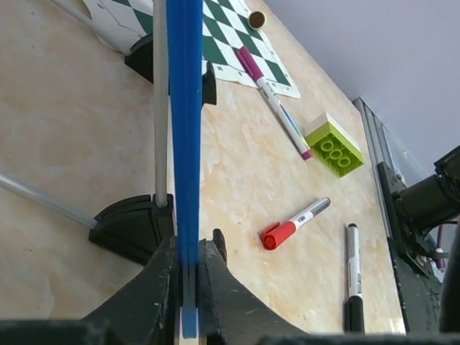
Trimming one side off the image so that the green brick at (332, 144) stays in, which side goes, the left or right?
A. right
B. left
B.
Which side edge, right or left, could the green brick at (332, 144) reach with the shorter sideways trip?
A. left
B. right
B.
